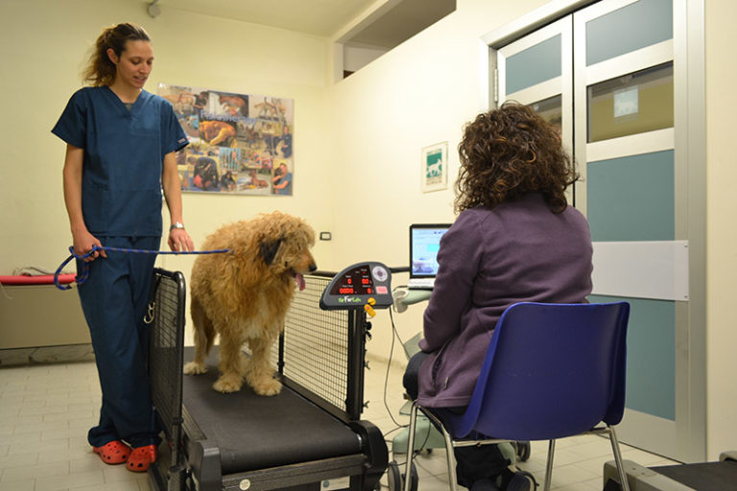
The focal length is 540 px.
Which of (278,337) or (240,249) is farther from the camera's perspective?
(278,337)

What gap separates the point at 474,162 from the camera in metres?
1.57

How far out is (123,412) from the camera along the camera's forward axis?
2.23 metres

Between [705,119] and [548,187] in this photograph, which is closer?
[548,187]

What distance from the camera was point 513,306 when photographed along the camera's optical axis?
129 centimetres

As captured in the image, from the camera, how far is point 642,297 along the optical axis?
270 cm

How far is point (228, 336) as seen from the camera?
231cm

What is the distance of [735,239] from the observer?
2.29 metres

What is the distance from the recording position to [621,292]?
280cm

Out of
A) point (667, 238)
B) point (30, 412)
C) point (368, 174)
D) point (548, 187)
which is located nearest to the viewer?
point (548, 187)

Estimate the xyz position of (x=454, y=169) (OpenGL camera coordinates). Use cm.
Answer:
(63, 56, -397)

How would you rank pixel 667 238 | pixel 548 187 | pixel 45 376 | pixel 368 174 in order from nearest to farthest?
1. pixel 548 187
2. pixel 667 238
3. pixel 45 376
4. pixel 368 174

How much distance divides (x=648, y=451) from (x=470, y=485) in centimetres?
131

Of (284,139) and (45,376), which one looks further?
(284,139)

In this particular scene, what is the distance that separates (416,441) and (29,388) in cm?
286

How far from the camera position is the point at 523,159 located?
1490 millimetres

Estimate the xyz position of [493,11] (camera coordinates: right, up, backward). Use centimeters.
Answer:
(83, 155, -360)

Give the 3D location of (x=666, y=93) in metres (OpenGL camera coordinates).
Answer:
(1.43, 0.73, -2.61)

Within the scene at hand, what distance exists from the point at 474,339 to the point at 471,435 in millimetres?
300

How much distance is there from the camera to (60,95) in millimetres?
4855

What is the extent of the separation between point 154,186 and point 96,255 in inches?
14.7

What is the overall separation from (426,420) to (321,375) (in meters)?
0.52

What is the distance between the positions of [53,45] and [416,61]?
323 cm
